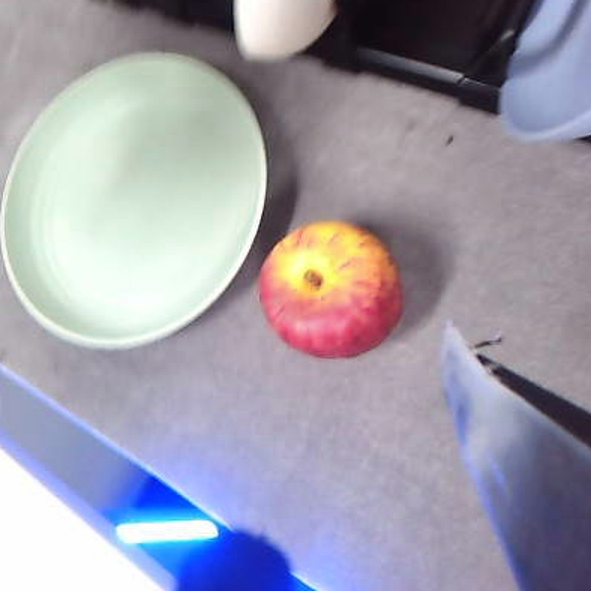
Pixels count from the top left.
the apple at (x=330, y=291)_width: 7.1 cm
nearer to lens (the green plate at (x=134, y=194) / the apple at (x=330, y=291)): the apple
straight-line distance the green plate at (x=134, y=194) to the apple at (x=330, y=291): 17.9 cm
